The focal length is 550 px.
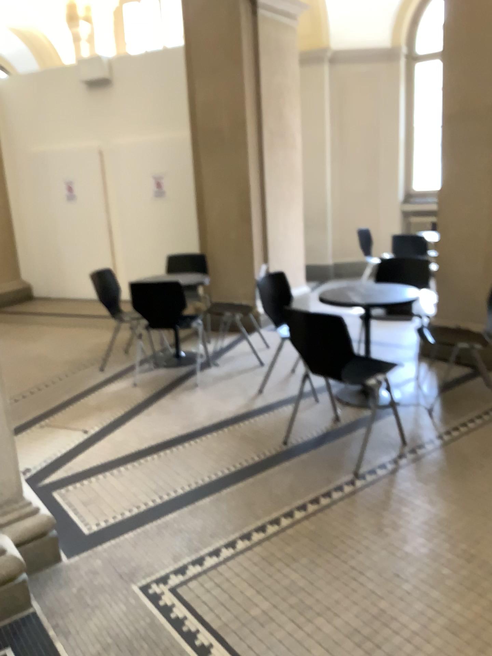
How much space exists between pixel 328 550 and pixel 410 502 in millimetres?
527

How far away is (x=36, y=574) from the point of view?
2.17 meters

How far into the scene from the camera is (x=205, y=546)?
230 centimetres

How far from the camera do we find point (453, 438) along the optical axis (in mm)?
3131

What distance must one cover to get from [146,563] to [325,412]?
1.65 metres

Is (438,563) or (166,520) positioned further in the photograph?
(166,520)

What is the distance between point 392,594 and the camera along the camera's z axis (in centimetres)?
198

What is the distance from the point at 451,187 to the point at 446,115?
53 centimetres

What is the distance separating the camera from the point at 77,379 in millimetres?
4508

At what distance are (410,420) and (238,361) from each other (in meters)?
1.69

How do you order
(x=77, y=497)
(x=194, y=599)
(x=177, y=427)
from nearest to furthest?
(x=194, y=599) < (x=77, y=497) < (x=177, y=427)

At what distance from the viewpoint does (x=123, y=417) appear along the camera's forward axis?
368 cm

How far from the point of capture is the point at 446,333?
11.1 feet

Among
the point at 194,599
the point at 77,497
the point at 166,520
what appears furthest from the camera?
the point at 77,497

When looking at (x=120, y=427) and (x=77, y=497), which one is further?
(x=120, y=427)

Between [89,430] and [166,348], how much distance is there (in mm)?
1494

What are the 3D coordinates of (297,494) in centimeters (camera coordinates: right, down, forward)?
(24, 80, 263)

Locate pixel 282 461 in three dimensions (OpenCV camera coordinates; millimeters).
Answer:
(186, 721, 2959)

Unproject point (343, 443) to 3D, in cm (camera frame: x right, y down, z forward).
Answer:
(55, 66, 314)

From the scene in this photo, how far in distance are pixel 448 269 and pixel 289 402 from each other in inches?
70.0

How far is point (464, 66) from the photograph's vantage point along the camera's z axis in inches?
160

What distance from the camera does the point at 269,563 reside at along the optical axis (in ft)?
7.13

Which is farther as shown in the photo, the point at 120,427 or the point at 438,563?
the point at 120,427
